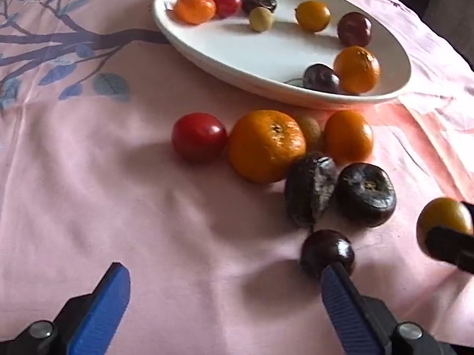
To fit around the red tomato at (199,137), the fingers should spread 3.2 cm.
Of the tangerine at (266,142) and the white plate at (254,61), the camera is farther from the white plate.
The real-world distance between the tangerine at (266,142) and the red tomato at (199,137) is approximately 3.8 cm.
The camera's distance to the red tomato at (199,137) comes out to 17.9 cm.
